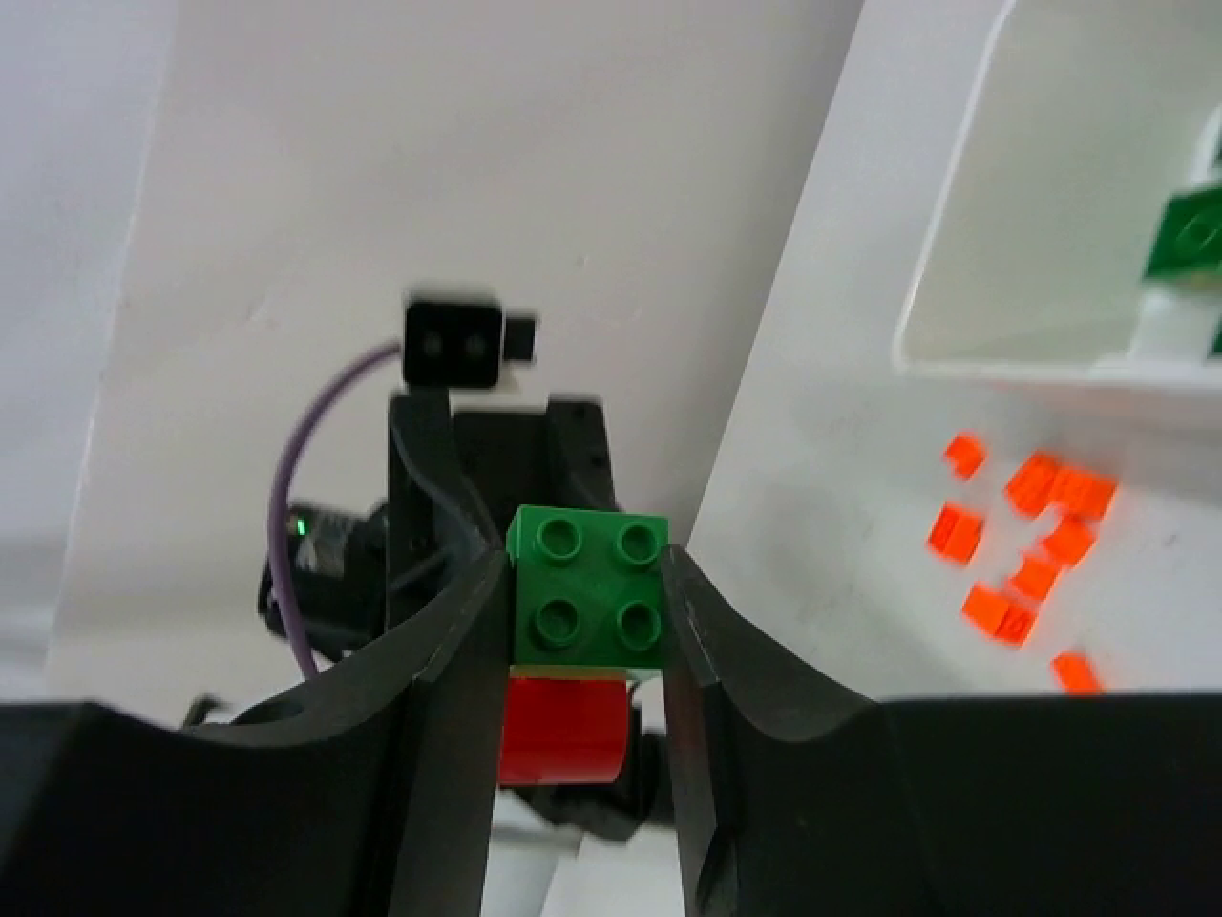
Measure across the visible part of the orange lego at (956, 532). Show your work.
Physical size ≈ 2.3 cm
Edge pixels: (945, 556), (968, 510)
Size in pixels = √((968 - 945)² + (556 - 510)²) = 51 px
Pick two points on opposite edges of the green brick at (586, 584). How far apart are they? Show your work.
Physical size ≈ 3.0 cm
Edge pixels: (585, 667), (588, 510)
Size in pixels = √((588 - 585)² + (667 - 510)²) = 157 px
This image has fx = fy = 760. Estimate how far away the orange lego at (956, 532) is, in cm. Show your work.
Depth = focal length × physical size / size in pixels = 760 × 2.3 / 51 = 34.3 cm
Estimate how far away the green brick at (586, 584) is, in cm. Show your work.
Depth = focal length × physical size / size in pixels = 760 × 3.0 / 157 = 14.5 cm
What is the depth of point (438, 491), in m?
0.238
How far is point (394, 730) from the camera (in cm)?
6.7
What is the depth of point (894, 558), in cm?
40.2
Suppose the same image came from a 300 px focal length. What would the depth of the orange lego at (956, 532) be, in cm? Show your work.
Depth = focal length × physical size / size in pixels = 300 × 2.3 / 51 = 13.5 cm
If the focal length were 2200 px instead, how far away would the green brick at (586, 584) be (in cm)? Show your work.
Depth = focal length × physical size / size in pixels = 2200 × 3.0 / 157 = 42.0 cm
